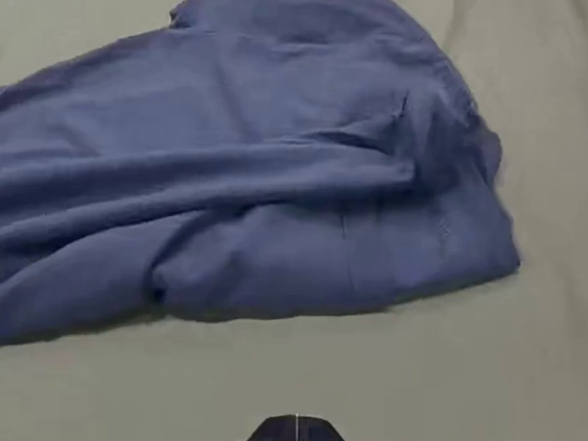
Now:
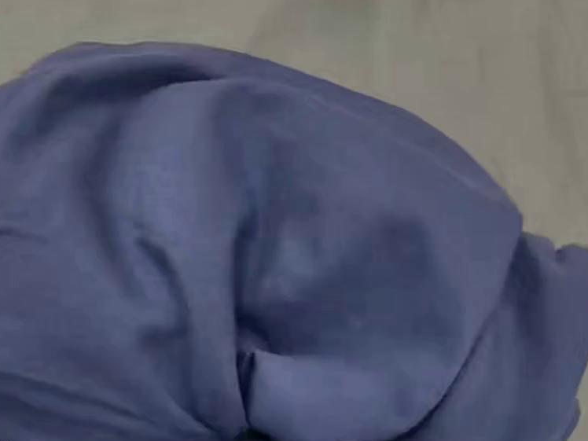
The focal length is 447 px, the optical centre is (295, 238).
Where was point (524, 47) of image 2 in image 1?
[493, 162]
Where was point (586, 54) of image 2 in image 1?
[535, 156]
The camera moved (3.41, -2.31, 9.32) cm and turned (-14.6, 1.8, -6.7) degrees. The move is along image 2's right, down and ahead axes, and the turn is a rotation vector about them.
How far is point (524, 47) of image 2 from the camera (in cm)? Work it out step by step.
Same point in image 1: (493, 162)
Lens distortion: too large to triangulate
Estimated depth ≈ 14.9 cm
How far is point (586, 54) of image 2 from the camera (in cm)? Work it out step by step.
Same point in image 1: (535, 156)
Lens distortion: too large to triangulate
Estimated depth ≈ 14.8 cm
